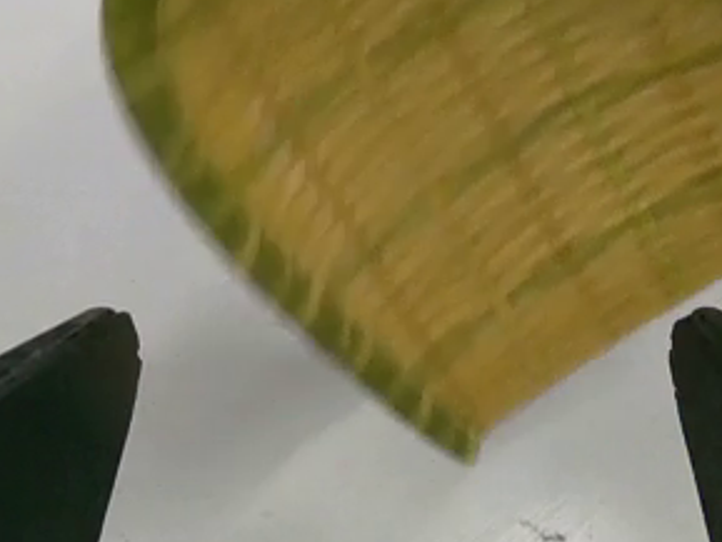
Need depth of the surface at x=430, y=313 from the camera. (Unit: meters) -> Around 0.315 m
what is distance of the surface at x=341, y=116 to the camera
(Unit: meters) -> Around 0.272 m
What is the distance between the camera and the surface at x=463, y=63? (Unit: meters) -> Around 0.273 m
Quick one: depth of the surface at x=233, y=48? (Unit: meters) -> Around 0.243 m
How far away does the surface at x=490, y=101 sit from the point where this was shot? (Unit: meters) -> Around 0.281 m
